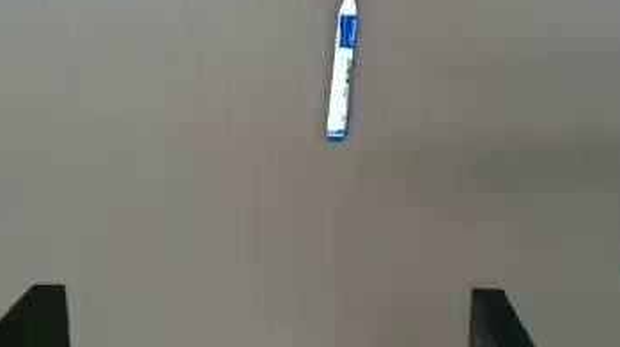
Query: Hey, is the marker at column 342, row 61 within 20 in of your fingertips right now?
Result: Yes.
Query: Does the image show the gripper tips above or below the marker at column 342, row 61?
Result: Below.
